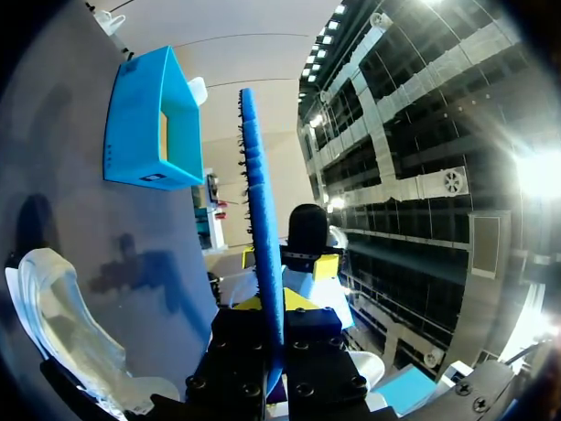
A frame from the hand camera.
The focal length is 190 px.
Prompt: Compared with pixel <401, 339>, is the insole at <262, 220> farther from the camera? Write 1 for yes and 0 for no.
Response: 0

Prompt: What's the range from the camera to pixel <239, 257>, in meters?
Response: That's 2.199 meters.

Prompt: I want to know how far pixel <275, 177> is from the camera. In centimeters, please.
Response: Pixel <275, 177> sits about 249.8 centimeters away.

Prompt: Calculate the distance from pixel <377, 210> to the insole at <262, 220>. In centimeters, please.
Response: Around 538.8 centimeters, point to point.

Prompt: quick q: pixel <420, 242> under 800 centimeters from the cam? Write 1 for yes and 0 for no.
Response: 1

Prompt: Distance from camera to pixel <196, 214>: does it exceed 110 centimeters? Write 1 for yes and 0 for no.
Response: 1

